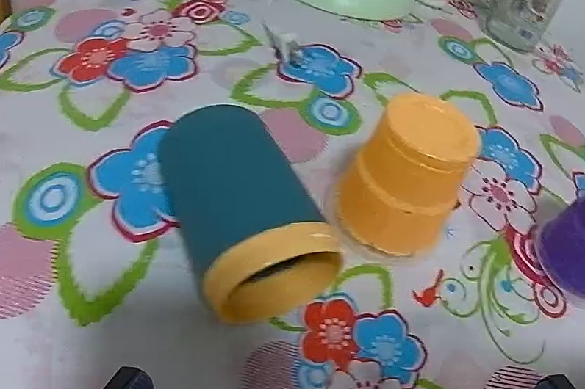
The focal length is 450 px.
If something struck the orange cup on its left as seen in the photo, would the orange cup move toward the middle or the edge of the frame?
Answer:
the edge
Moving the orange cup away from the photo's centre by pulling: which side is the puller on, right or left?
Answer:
right
